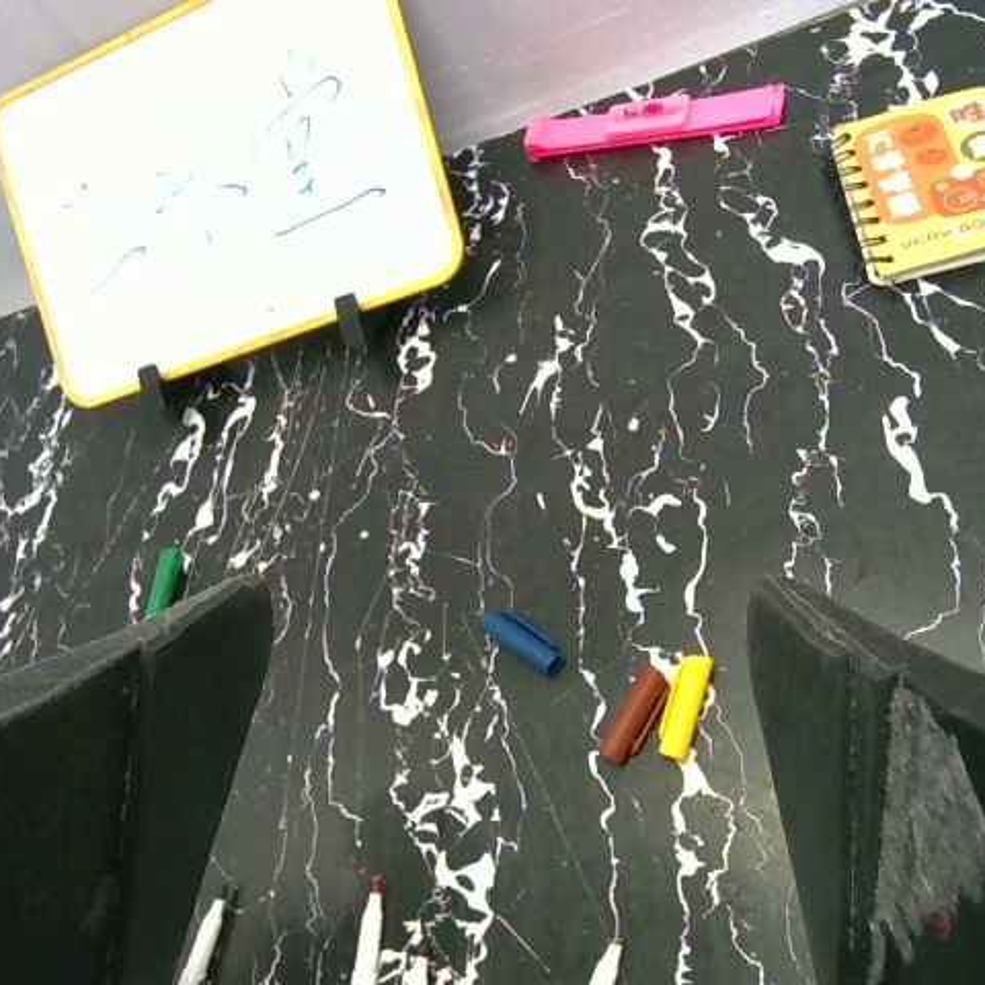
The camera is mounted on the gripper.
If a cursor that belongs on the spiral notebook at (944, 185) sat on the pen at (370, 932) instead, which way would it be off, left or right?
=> left
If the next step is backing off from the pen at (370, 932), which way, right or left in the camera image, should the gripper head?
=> right
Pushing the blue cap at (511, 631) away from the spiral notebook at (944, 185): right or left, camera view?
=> left
